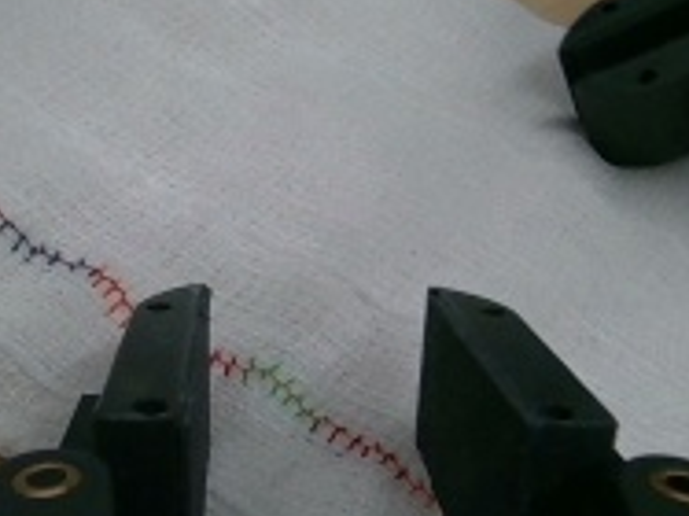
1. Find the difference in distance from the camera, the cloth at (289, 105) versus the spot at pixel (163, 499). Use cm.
About 8 cm
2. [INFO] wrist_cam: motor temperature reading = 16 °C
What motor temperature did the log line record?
The log recorded a motor temperature of 16 °C.
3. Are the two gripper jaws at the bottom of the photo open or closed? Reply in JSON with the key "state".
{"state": "open"}
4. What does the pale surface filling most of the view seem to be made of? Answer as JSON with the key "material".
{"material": "woven fabric"}
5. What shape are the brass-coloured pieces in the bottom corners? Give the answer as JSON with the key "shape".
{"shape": "ring"}
